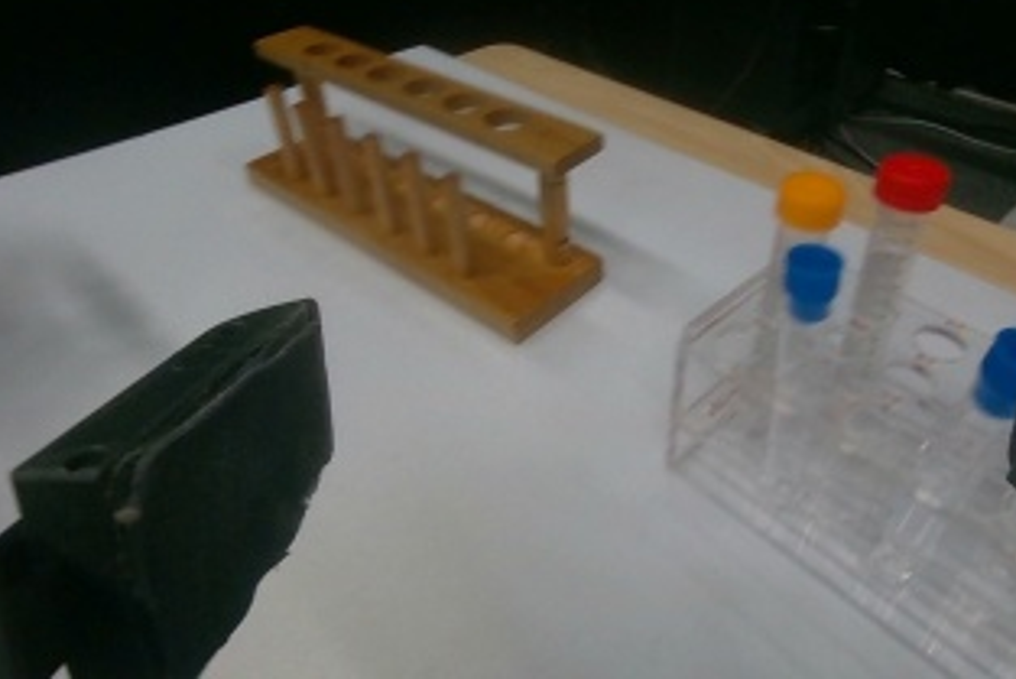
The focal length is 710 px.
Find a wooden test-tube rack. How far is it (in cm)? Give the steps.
Pixel: (498, 264)
Edges: (390, 263), (457, 83)
Span in the image = √((457 - 390)² + (263 - 83)²) = 192 px
Actual span ≈ 10.0 cm
Depth = focal length × actual span / span in the image = 710 × 10.0 / 192 = 37.0 cm
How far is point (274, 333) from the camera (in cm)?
7.6
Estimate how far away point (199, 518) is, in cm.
6.2
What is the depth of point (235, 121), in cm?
52.6
